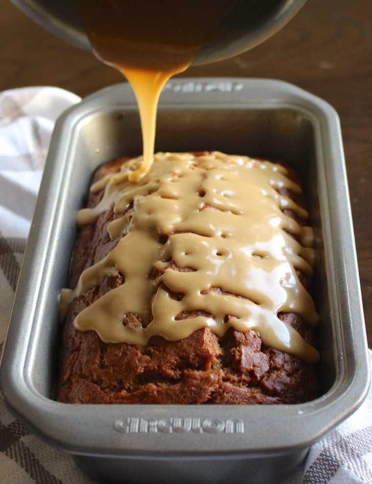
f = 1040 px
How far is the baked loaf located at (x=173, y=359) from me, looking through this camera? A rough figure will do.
0.50 metres
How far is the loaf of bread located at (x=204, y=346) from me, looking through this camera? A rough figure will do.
0.50 metres
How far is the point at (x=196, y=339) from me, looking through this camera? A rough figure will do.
0.50 metres
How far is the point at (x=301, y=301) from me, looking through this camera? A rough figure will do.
0.53 metres
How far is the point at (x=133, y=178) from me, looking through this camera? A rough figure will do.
0.59 metres
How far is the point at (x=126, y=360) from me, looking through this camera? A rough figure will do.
0.50 metres
